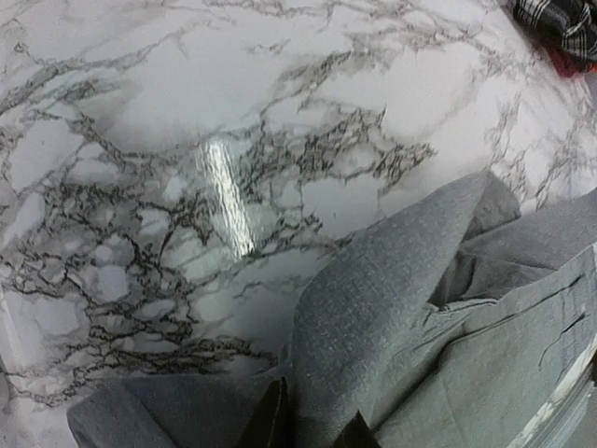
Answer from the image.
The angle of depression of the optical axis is 72°.
